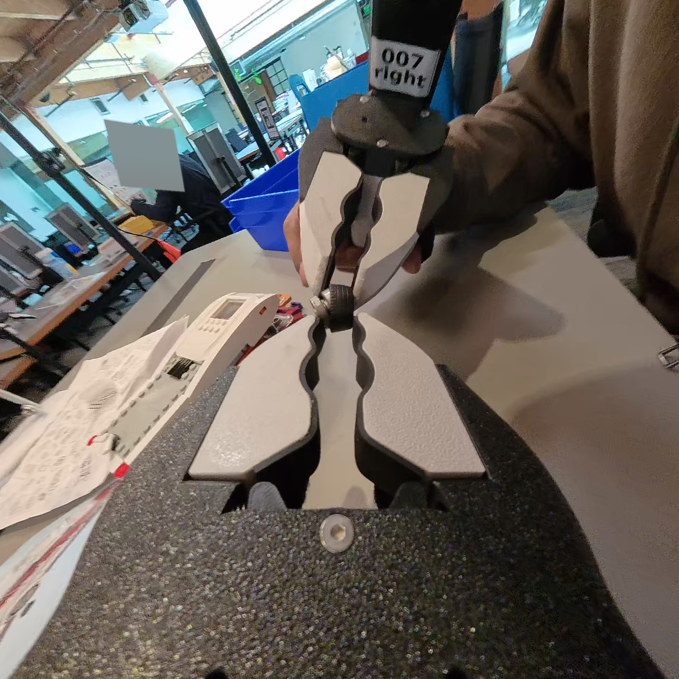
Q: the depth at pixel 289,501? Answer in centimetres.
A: Approximately 18.9 centimetres.
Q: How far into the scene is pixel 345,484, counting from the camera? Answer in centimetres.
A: It's roughly 18.6 centimetres from the lens.
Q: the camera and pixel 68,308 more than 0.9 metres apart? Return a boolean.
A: true
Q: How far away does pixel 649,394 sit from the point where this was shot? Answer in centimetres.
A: Around 15.5 centimetres.
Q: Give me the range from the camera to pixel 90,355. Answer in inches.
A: The depth is 21.0 inches.
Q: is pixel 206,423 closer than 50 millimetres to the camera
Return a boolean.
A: false
